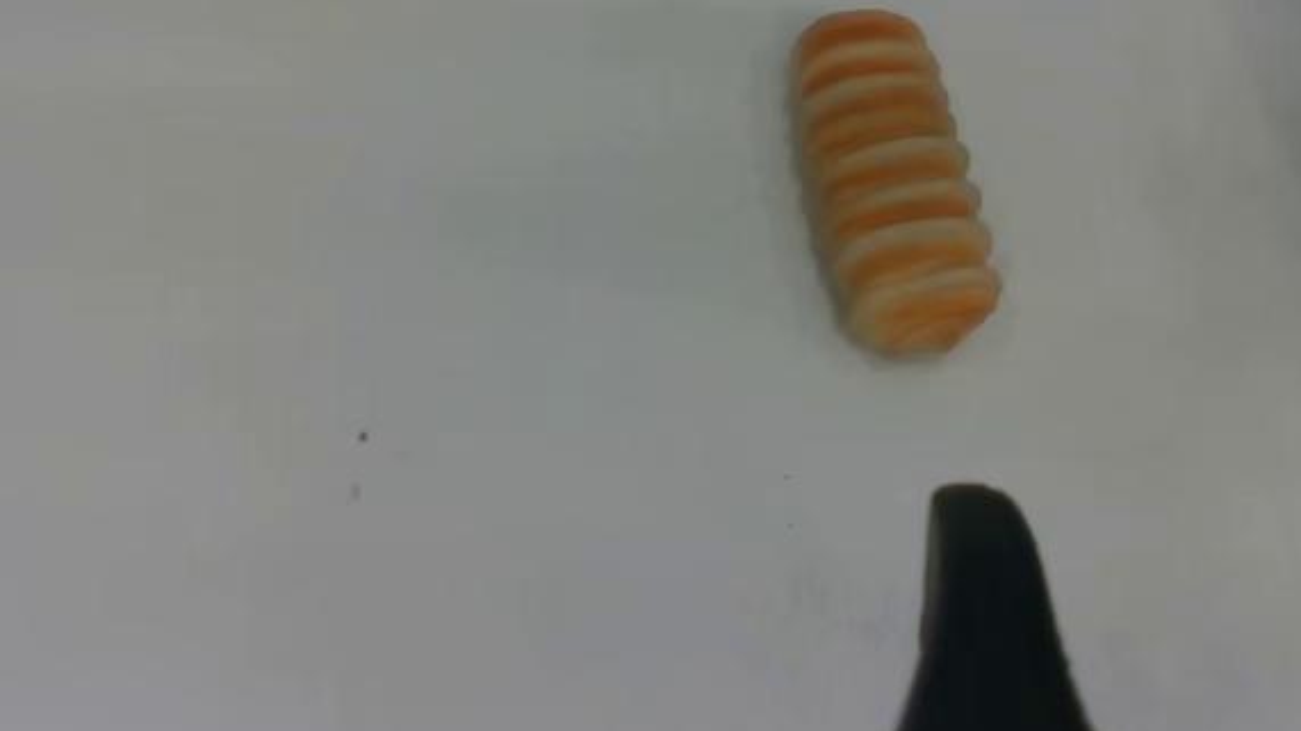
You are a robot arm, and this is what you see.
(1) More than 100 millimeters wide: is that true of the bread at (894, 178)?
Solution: nope
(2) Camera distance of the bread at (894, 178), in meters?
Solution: 0.525 meters
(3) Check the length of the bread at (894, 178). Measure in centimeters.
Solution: 14.6 centimeters
